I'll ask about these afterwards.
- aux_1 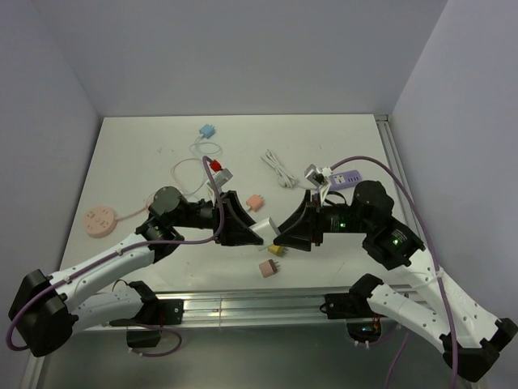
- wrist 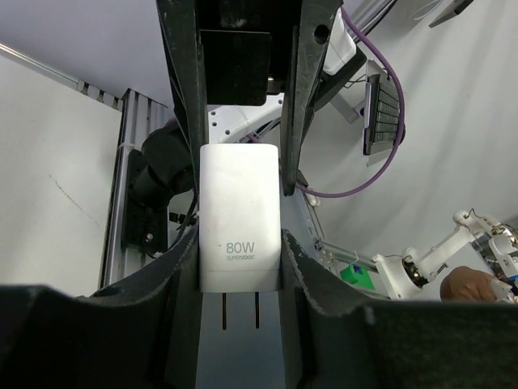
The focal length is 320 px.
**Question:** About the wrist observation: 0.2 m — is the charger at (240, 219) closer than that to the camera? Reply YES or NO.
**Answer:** YES

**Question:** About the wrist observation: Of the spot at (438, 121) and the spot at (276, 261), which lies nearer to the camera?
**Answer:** The spot at (276, 261)

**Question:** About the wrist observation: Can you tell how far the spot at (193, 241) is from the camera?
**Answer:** 0.121 m

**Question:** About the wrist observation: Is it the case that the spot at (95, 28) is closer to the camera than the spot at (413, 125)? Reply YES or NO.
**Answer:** YES

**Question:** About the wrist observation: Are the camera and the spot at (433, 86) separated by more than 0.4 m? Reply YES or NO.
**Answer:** YES

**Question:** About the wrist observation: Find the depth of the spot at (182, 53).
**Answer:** 0.147 m

